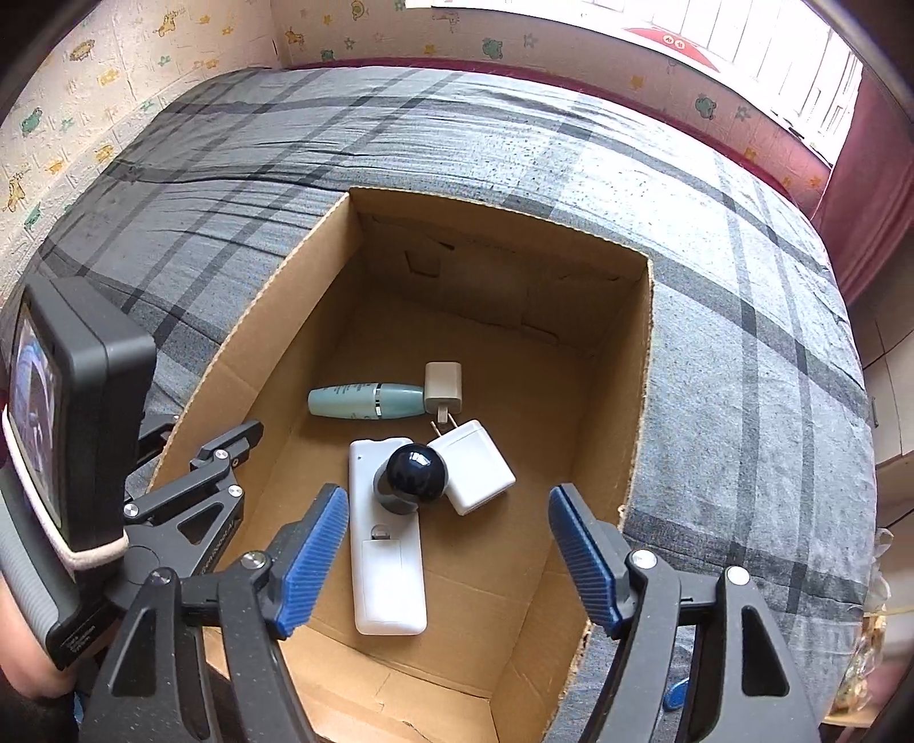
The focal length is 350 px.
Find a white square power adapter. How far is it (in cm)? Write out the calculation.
Pixel: (473, 466)
Endpoints: (447, 433), (489, 500)
Size in the image = sqrt((489 - 447)^2 + (500 - 433)^2) = 79 px
Actual size ≈ 5.1 cm
Depth = focal length * actual size / size in the image = 350 * 5.1 / 79 = 22.6 cm
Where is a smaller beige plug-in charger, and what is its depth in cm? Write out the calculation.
Pixel: (443, 386)
Endpoints: (443, 362), (443, 422)
Size in the image = 422 - 362 = 60 px
Actual size ≈ 4.3 cm
Depth = focal length * actual size / size in the image = 350 * 4.3 / 60 = 25.1 cm
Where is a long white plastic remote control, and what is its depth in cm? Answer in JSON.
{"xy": [385, 565], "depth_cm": 20.0}
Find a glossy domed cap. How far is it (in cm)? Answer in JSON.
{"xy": [413, 474], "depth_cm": 19.4}
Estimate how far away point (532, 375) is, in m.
0.276
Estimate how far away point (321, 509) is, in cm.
9.9
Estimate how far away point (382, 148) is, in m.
0.439
